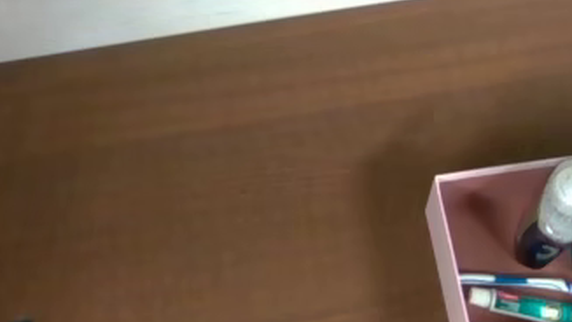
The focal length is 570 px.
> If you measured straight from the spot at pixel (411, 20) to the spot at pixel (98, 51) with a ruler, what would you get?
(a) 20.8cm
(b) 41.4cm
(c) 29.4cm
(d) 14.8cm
(b)
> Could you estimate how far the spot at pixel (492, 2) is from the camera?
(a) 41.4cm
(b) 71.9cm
(b)
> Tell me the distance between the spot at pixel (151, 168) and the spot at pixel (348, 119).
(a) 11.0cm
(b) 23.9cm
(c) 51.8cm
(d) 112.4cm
(b)
